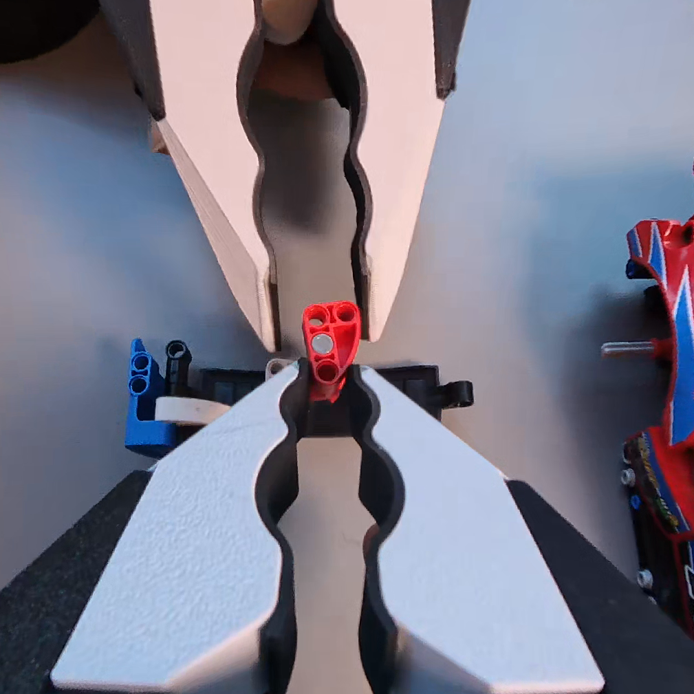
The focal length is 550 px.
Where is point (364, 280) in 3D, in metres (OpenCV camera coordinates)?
(0.005, -0.017, 0.156)

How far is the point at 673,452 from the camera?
16.4cm

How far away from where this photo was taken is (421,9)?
151 mm

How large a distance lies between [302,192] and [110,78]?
0.346 feet

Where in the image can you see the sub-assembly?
(410, 378)

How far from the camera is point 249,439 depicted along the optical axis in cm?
10.1

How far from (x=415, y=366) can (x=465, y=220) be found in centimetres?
6.8

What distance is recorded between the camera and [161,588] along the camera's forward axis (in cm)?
7.0

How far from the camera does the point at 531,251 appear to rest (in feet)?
0.724

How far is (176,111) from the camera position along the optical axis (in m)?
0.145

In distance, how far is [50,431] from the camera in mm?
195

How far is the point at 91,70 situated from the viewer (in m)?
0.262

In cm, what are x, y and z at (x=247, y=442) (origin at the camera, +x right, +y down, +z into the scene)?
(-1.9, 1.8, 10.1)
